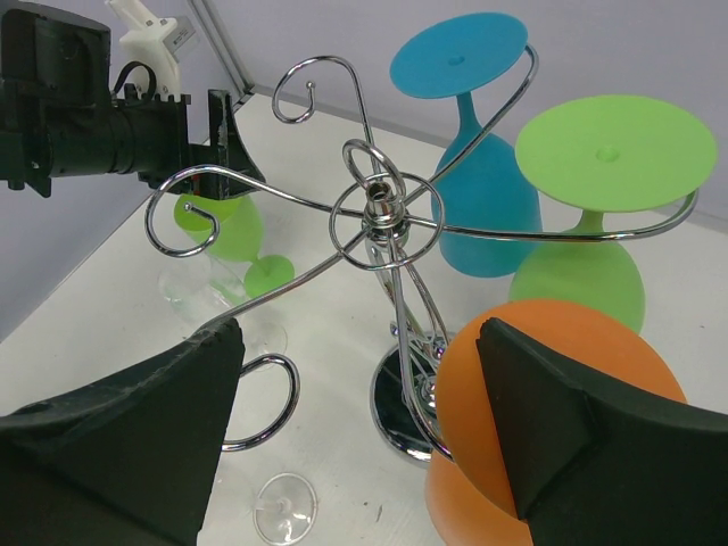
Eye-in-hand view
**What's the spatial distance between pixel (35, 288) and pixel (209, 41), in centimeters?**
approx. 54.3 cm

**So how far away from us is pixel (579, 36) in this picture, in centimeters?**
approx. 46.6 cm

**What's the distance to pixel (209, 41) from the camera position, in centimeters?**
approx. 82.6 cm

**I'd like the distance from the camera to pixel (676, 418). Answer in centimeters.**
approx. 6.8 cm

